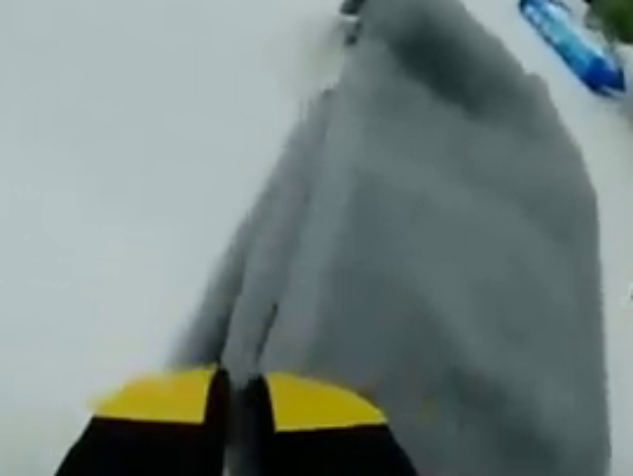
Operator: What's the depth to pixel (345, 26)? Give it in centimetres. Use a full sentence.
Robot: In this image, the depth of pixel (345, 26) is roughly 29 cm.
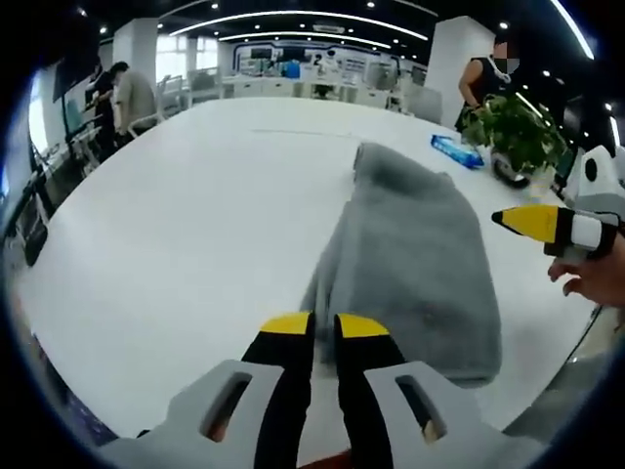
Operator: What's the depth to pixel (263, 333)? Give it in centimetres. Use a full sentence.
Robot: In this image, the depth of pixel (263, 333) is roughly 8 cm.
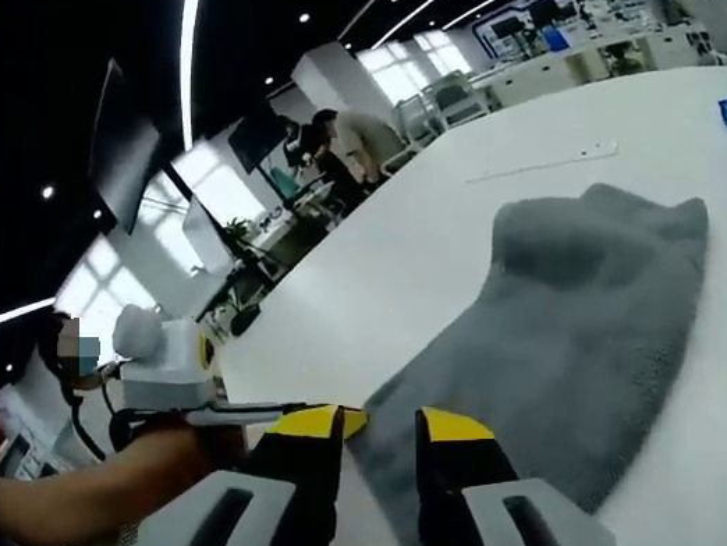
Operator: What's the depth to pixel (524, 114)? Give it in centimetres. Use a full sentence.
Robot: In this image, the depth of pixel (524, 114) is roughly 67 cm.
